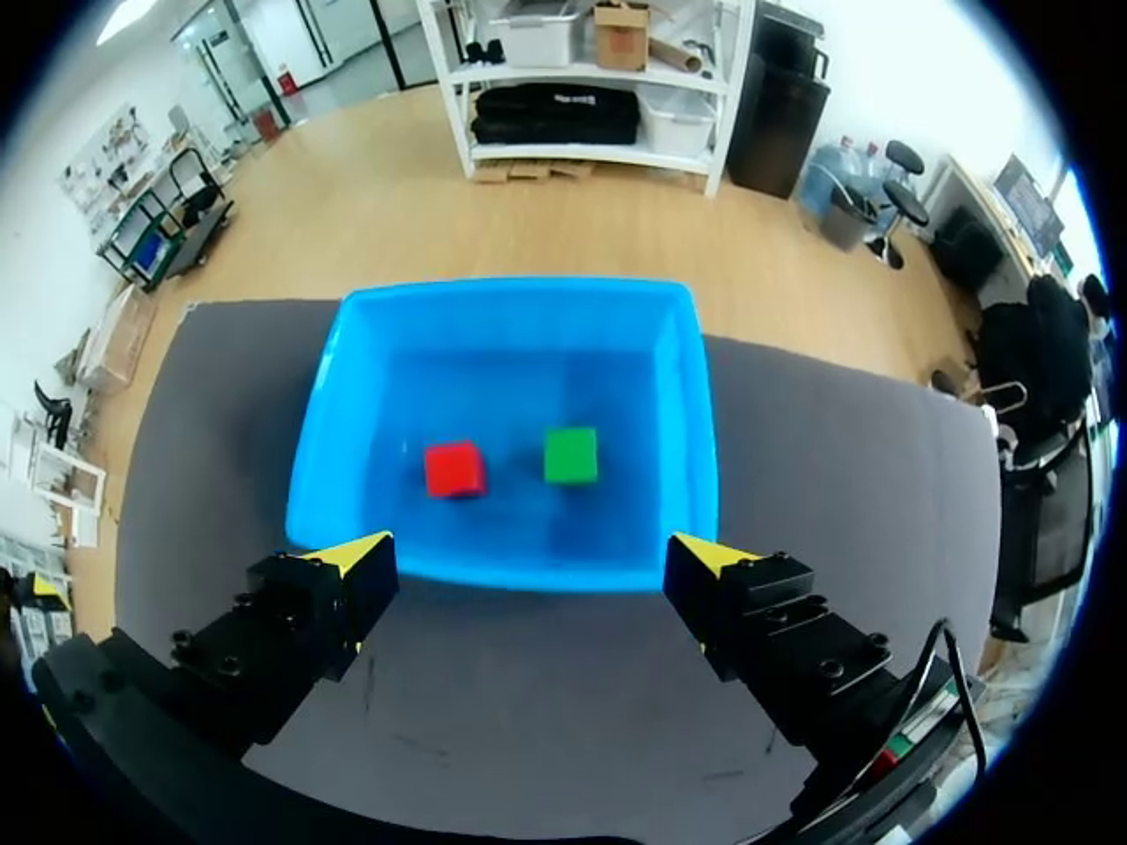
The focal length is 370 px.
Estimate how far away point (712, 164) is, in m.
1.191
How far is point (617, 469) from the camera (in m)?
0.238
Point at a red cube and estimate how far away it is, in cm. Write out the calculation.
Position in the image: (455, 469)
Edge pixels: (425, 470), (485, 470)
Size in pixels = 485 - 425 = 60 px
Actual size ≈ 3.7 cm
Distance from the camera = focal length × actual size / size in pixels = 370 × 3.7 / 60 = 22.8 cm
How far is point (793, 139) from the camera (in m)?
0.998
